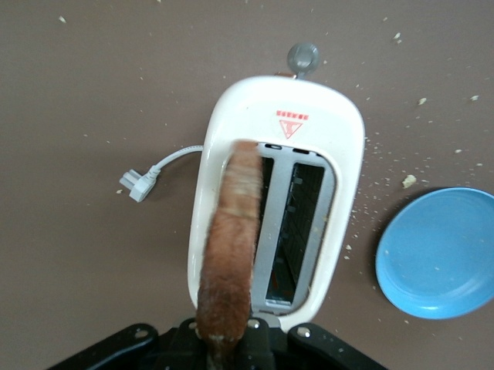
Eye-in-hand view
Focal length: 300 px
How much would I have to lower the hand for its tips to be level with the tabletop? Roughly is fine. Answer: 244mm
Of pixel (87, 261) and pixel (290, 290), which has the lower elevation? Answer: pixel (87, 261)
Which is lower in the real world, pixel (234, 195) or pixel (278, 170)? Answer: pixel (278, 170)
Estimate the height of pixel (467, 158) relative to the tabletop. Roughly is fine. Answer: 0mm
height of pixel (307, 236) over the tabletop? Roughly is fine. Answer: 154mm
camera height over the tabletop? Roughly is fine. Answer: 389mm
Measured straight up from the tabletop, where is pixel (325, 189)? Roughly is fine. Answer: 157mm
